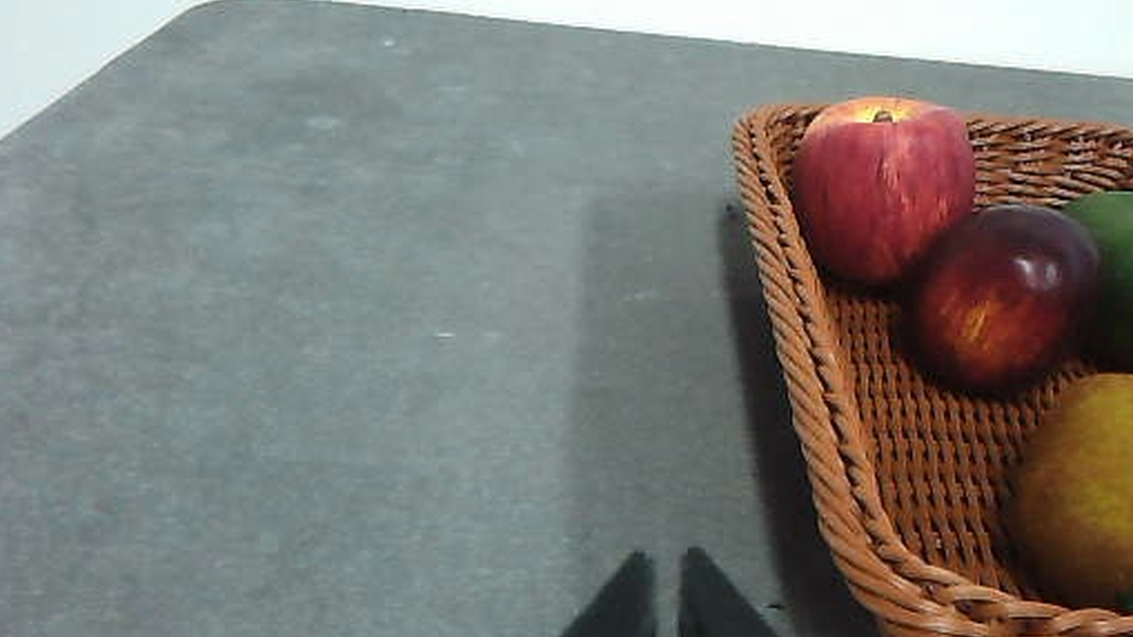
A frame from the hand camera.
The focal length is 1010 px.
In this image, the depth of the red apple at pixel (884, 185) is roughly 365 mm.
The dark red-purple fruit at pixel (1000, 295) measures 57 mm across.
The brown wicker basket at pixel (922, 571) sits 204 mm from the camera.
